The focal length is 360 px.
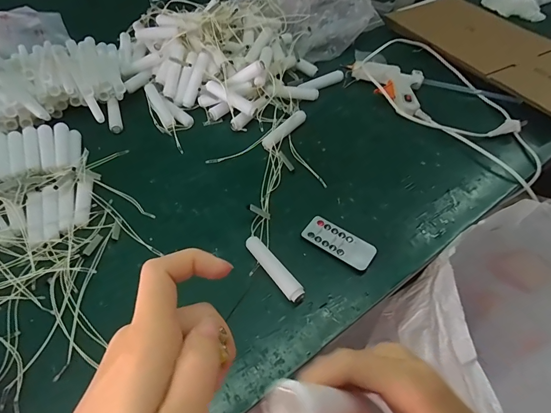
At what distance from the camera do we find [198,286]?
1.301 ft

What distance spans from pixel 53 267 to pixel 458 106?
2.216 ft

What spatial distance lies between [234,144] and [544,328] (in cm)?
59.8

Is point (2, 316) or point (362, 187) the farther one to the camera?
point (362, 187)

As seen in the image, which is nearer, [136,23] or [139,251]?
[139,251]

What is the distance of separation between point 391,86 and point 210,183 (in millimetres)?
368

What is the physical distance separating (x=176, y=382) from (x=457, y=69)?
0.743 meters

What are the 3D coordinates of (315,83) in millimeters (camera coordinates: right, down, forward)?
(67, -214, 630)

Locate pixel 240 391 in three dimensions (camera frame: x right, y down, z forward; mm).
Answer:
(-33, 172, 332)

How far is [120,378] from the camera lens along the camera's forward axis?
0.146 m

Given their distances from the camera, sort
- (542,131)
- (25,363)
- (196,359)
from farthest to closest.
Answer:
(542,131) > (25,363) > (196,359)

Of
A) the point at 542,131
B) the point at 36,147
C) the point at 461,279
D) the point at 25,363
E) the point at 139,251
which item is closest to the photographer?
the point at 25,363

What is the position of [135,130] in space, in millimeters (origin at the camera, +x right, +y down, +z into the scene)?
(-224, -121, 562)

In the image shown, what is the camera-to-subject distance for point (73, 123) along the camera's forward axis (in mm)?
559

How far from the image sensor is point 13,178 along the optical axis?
45.8 cm

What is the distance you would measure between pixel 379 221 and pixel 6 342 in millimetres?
435

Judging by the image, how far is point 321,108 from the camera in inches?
24.12

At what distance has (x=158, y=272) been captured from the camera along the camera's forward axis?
0.552 ft

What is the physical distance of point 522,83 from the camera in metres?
0.709

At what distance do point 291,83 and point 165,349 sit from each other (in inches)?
22.63

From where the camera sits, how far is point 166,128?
0.548m

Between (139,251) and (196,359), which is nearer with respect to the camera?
(196,359)

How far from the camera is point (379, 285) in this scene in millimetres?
404
